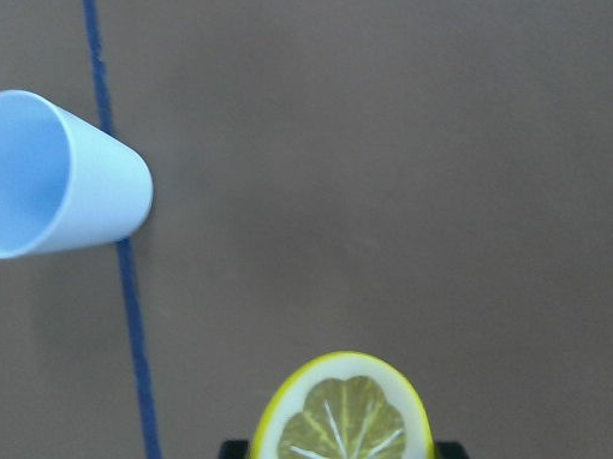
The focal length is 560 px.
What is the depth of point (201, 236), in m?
0.316
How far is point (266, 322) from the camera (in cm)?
29.6
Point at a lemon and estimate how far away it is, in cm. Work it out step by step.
Position in the image: (347, 405)
Edges: (268, 405), (422, 405)
Span in the image = 422 - 268 = 154 px
Real span ≈ 4.0 cm
Distance = focal length · real span / span in the image = 560 · 4.0 / 154 = 14.5 cm
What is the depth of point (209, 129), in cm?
32.4
